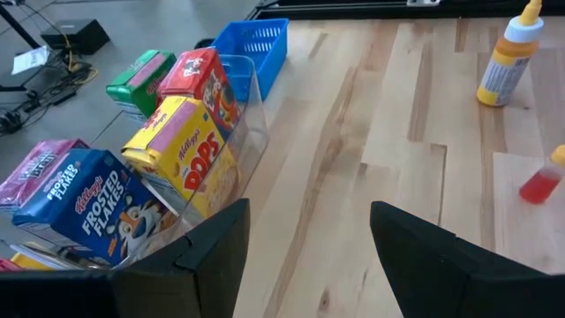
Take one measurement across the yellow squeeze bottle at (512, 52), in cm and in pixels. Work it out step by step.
Real size ≈ 3.7 cm
Endpoints: (496, 43), (529, 61)
Size in the image = √((529 − 496)² + (61 − 43)²) = 38 px
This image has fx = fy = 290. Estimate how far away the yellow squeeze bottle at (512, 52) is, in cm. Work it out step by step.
Distance from the camera = focal length × real size / size in the image = 290 × 3.7 / 38 = 28.2 cm
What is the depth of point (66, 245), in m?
0.221
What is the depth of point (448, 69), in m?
0.395
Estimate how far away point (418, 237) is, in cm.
7.5
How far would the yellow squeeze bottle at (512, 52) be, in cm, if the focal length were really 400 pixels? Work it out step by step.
Distance from the camera = focal length × real size / size in the image = 400 × 3.7 / 38 = 38.9 cm
